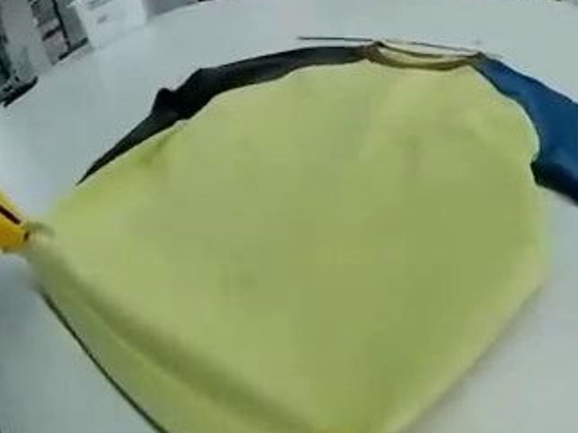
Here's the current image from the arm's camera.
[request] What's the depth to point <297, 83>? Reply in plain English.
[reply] Point <297, 83> appears at a camera distance of 37 cm.
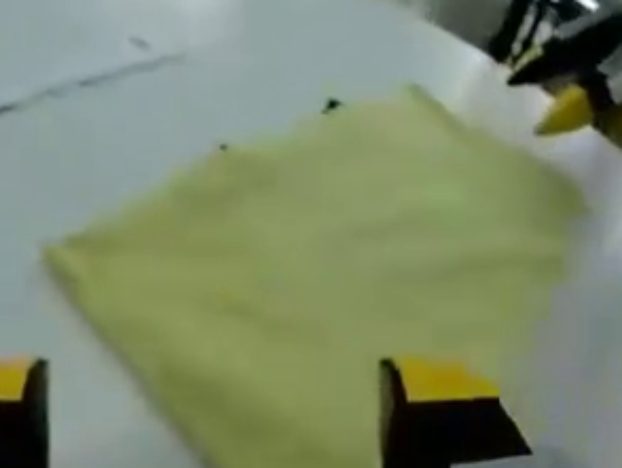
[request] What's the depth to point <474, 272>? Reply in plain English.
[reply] Point <474, 272> appears at a camera distance of 27 cm.
